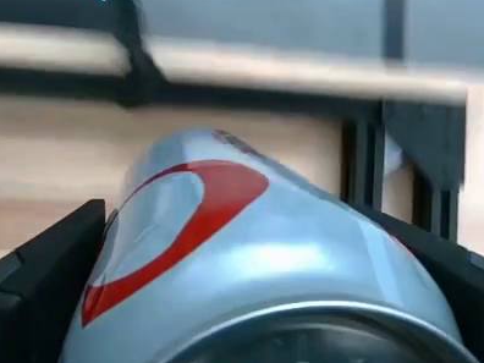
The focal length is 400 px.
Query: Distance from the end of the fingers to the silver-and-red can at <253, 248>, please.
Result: 1.9 inches
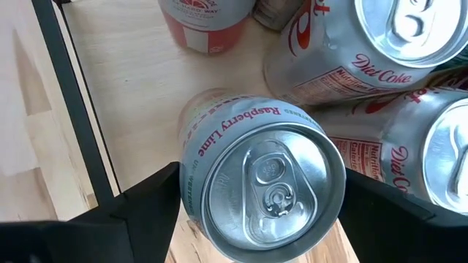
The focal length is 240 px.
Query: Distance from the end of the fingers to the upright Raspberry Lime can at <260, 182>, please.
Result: 1.0 inches
